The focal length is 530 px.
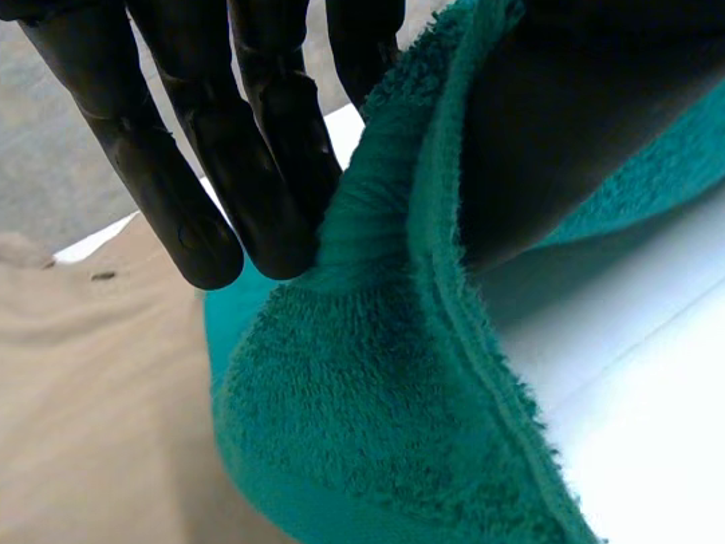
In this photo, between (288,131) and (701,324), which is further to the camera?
(701,324)

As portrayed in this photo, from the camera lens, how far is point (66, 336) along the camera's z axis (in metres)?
0.30

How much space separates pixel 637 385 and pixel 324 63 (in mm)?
557

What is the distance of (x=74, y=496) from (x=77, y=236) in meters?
0.44

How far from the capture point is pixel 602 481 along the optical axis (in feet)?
0.64

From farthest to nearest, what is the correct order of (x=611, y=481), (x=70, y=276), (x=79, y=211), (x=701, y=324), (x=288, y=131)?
(x=79, y=211), (x=70, y=276), (x=701, y=324), (x=611, y=481), (x=288, y=131)

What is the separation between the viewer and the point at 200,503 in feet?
0.68

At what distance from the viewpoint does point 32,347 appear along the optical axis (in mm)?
297

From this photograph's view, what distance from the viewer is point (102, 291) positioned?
332 mm

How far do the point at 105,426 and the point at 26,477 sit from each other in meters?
0.04

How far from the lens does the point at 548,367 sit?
0.23 meters

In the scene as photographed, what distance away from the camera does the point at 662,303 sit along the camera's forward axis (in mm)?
250

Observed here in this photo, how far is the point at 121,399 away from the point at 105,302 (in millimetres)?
86

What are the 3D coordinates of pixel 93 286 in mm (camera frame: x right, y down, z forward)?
(-179, 9, 342)

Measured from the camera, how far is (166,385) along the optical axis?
259 millimetres

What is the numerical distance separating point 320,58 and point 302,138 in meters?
0.56

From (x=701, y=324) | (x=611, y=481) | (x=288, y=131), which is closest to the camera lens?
(x=288, y=131)

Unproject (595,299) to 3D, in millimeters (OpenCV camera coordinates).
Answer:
(113, 13, 257)

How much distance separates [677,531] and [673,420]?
0.145 feet

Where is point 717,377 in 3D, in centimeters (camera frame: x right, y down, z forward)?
(14.7, 4.4, 22.0)

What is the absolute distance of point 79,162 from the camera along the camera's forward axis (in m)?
0.56

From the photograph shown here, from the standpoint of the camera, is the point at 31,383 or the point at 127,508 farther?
the point at 31,383

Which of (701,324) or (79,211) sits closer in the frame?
(701,324)
